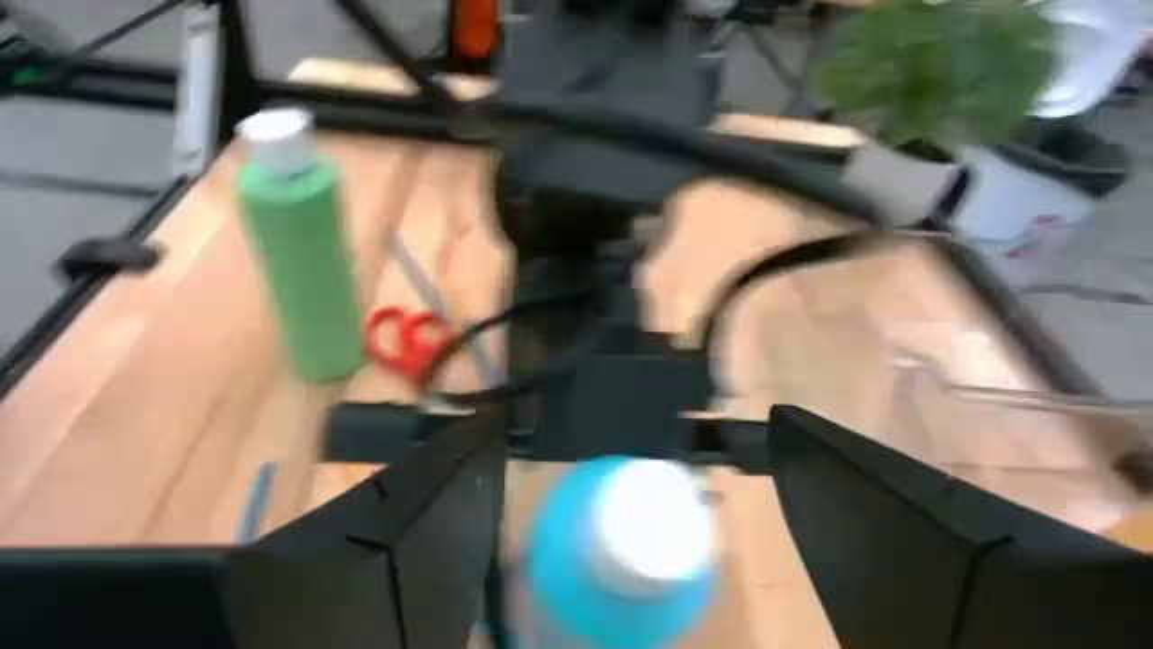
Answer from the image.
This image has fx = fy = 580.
(1) At a constant speed, which of the blue paint bottle at pixel column 618, row 588 or the green bottle at pixel column 290, row 181 would the camera reach later if heading straight for it?
[A] the green bottle [B] the blue paint bottle
Solution: [A] the green bottle
(2) Suppose this picture is shown in an ordinary, unmirrored preview. Does the blue paint bottle at pixel column 618, row 588 appear on the right or left side of the green bottle at pixel column 290, row 181?
[A] right [B] left
Solution: [A] right
(3) If this picture were rotated 90 degrees clockwise, which of the blue paint bottle at pixel column 618, row 588 or the green bottle at pixel column 290, row 181 would be further left?
[A] the green bottle [B] the blue paint bottle
Solution: [B] the blue paint bottle
(4) A guess about which side of the blue paint bottle at pixel column 618, row 588 the green bottle at pixel column 290, row 181 is on turned out incorrect. Which side was guessed, right or left?
[A] right [B] left
Solution: [A] right
(5) Suppose you skip the green bottle at pixel column 290, row 181 except when it is farther from the camera than the blue paint bottle at pixel column 618, row 588. Do you skip the green bottle at pixel column 290, row 181?
[A] no [B] yes
Solution: [A] no
